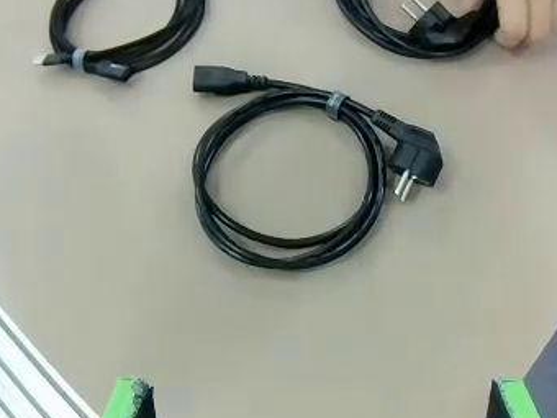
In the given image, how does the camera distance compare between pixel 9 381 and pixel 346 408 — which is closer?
pixel 346 408

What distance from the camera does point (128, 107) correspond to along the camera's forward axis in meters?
0.495

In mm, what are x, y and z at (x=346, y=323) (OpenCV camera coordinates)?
(47, 79, 402)

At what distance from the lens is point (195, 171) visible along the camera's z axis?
1.462 feet

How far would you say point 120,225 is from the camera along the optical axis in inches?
17.79

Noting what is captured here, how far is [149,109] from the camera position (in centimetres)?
49.1

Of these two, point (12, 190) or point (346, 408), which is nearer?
point (346, 408)

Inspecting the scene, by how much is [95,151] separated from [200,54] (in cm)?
12.4

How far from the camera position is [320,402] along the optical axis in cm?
38.3

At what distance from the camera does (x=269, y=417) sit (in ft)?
1.255

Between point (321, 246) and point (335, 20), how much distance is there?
214mm

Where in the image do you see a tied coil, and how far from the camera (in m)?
[292, 174], 0.451 m

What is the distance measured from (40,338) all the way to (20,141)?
0.182m

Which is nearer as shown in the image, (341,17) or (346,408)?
(346,408)

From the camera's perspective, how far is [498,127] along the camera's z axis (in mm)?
447

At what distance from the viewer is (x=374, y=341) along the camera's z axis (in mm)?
395

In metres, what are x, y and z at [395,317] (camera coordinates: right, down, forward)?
(0.081, 0.074, 0.400)

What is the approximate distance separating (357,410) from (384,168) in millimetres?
174
